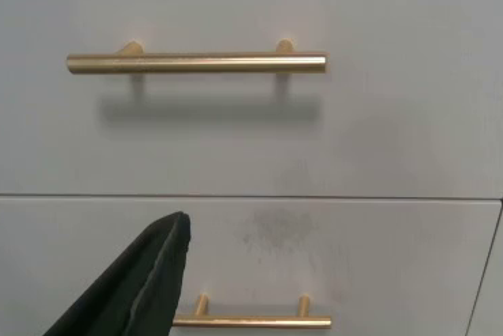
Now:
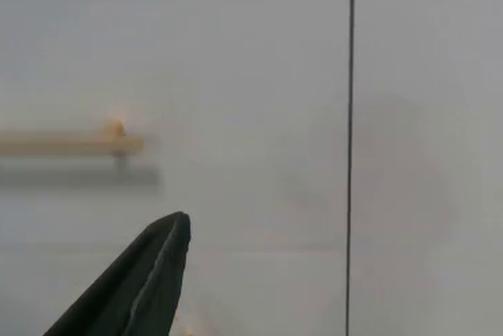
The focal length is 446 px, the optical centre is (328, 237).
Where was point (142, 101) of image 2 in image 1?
[323, 14]
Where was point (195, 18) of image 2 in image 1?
out of view
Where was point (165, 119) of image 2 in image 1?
[344, 35]
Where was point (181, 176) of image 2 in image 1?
[344, 106]
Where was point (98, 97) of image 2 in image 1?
[277, 9]
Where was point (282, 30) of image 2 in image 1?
out of view
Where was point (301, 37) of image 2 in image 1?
out of view
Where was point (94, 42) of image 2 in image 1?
out of view
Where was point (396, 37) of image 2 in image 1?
out of view
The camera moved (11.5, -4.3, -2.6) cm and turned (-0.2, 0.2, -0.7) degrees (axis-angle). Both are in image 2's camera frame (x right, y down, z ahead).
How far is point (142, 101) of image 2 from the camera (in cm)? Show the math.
Match in image 1: (323, 14)
Lens distortion: small
With the camera's turn undone = (323, 14) rotated by (0.2, -0.2, 0.7) degrees = (324, 12)
Shift in x = 324 - 142 = 182 px
Pixels from centre = 324 - 328 = -4 px
Depth = (focal length × move right - pixels from centre × move ahead) / shift = (446 × 11.5 - (-4) × (-2.6)) / 182 = (5129 - 10.4) / 182 = 5118.6 / 182 = 28.1 cm
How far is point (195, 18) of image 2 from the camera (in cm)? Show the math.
Match in image 1: out of view, so can't triangulate
Estimated depth ≈ 24.6 cm
